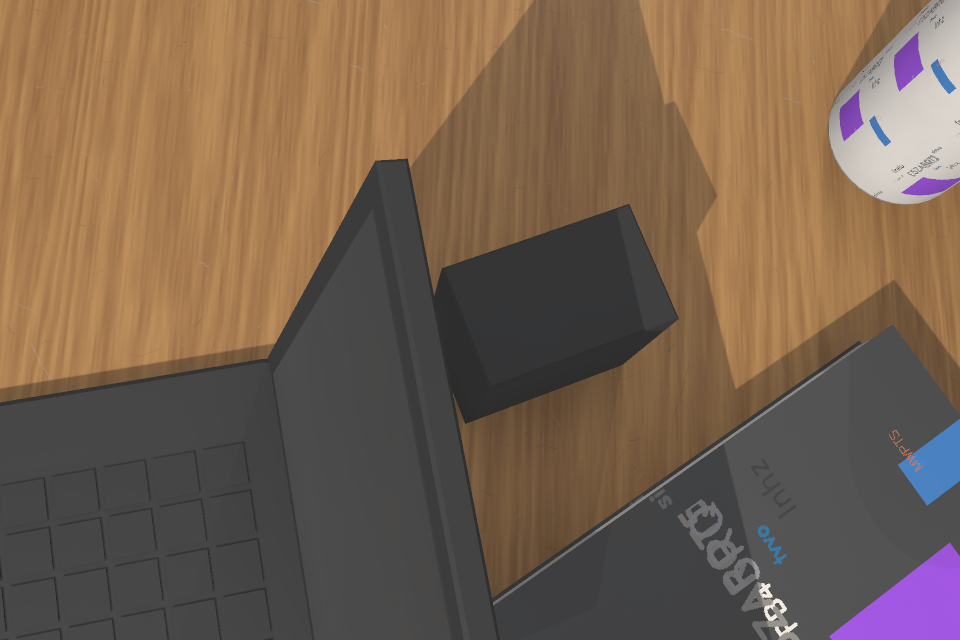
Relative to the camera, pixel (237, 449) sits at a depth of 43 cm.
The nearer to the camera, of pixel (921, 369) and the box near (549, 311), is the box near (549, 311).
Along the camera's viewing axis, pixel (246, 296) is 45 cm out.
